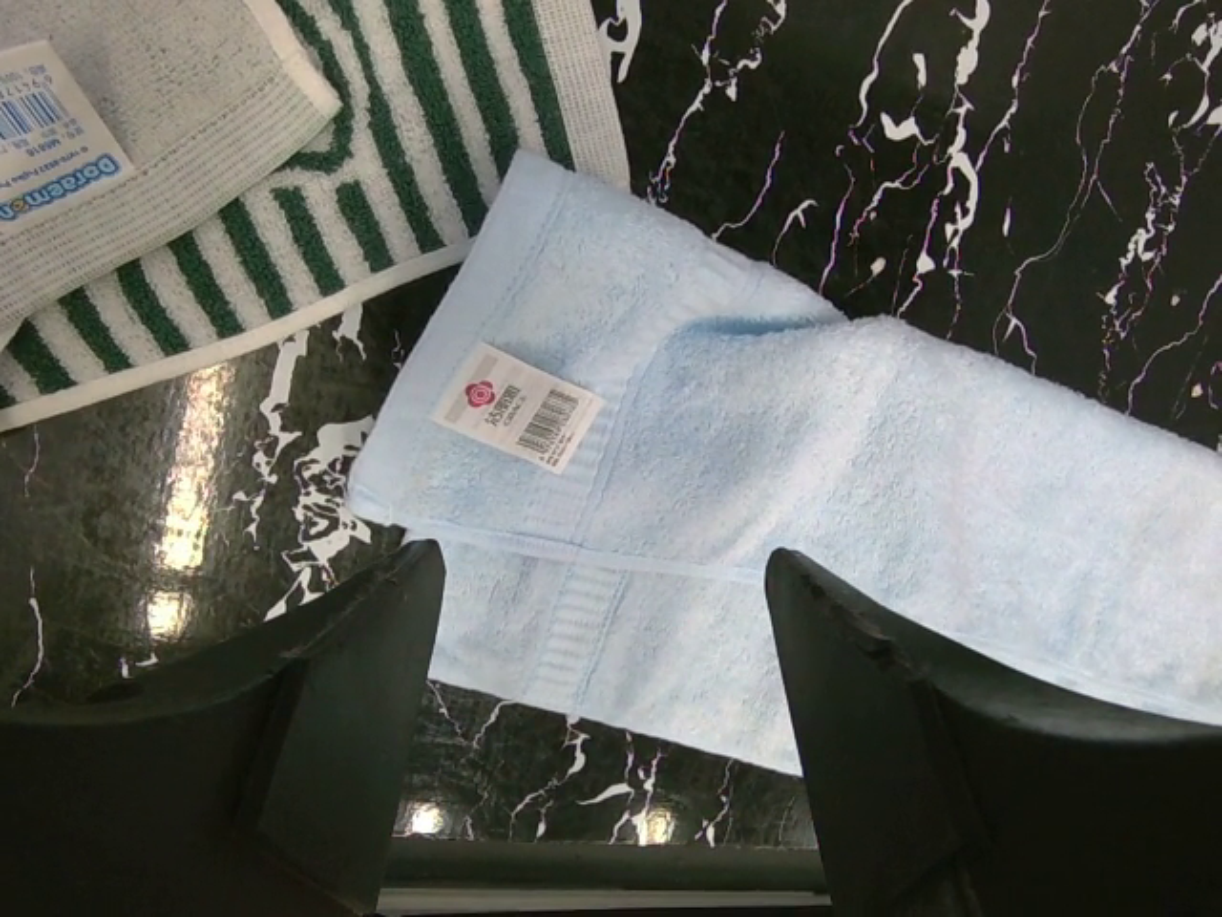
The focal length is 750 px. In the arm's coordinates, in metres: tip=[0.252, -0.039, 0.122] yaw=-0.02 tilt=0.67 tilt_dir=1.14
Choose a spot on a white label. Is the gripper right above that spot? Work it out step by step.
White label: at (503, 402)
Spot straight below the gripper: (515, 448)
Error right in the image ≈ -0.004 m
Error up in the image ≈ 0.016 m
Image right, in the arm's axes = (cos(yaw), sin(yaw)) = (cos(-0.02), sin(-0.02)) = (1.000, -0.020)
Image up, in the arm's axes = (-sin(yaw), cos(yaw)) = (0.020, 1.000)
Move = error right × image right + error up × image up = -0.004 × (1.000, -0.020) + 0.016 × (0.020, 1.000) = (-0.004, 0.016) m
Goal = tip + move = (0.252, -0.039) + (-0.004, 0.016) = (0.248, -0.023) m
Distance to move = √((-0.004)² + 0.016²) = 0.016 m
Lined up (within 0.02 m)? 0.016 < 0.02, so yes
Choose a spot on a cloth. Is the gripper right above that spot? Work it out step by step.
Cloth: at (1033, 524)
Spot straight below the gripper: (515, 448)
Error right in the image ≈ 0.226 m
Error up in the image ≈ -0.047 m
Image right, in the arm's axes = (cos(yaw), sin(yaw)) = (cos(-0.02), sin(-0.02)) = (1.000, -0.020)
Image up, in the arm's axes = (-sin(yaw), cos(yaw)) = (0.020, 1.000)
Move = error right × image right + error up × image up = 0.226 × (1.000, -0.020) + (-0.047) × (0.020, 1.000) = (0.225, -0.052) m
Goal = tip + move = (0.252, -0.039) + (0.225, -0.052) = (0.477, -0.091) m
Distance to move = √(0.225² + (-0.052)²) = 0.231 m
Lined up (within 0.02 m)? 0.231 ≥ 0.02, so no
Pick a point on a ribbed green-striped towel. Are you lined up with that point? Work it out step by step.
Ribbed green-striped towel: at (447, 85)
Spot straight below the gripper: (515, 448)
Error right in the image ≈ -0.016 m
Error up in the image ≈ 0.108 m
Image right, in the arm's axes = (cos(yaw), sin(yaw)) = (cos(-0.02), sin(-0.02)) = (1.000, -0.020)
Image up, in the arm's axes = (-sin(yaw), cos(yaw)) = (0.020, 1.000)
Move = error right × image right + error up × image up = -0.016 × (1.000, -0.020) + 0.108 × (0.020, 1.000) = (-0.014, 0.108) m
Goal = tip + move = (0.252, -0.039) + (-0.014, 0.108) = (0.238, 0.069) m
Distance to move = √((-0.014)² + 0.108²) = 0.109 m
Lined up (within 0.02 m)? 0.109 ≥ 0.02, so no
